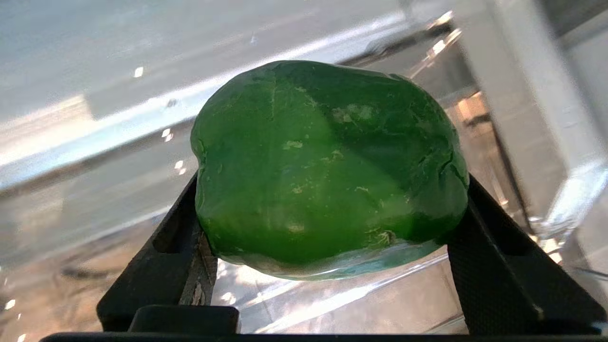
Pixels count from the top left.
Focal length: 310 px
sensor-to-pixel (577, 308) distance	6.3 centimetres
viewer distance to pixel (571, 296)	6.5 centimetres
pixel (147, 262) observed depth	7.2 centimetres
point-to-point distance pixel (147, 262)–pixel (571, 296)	9.5 centimetres
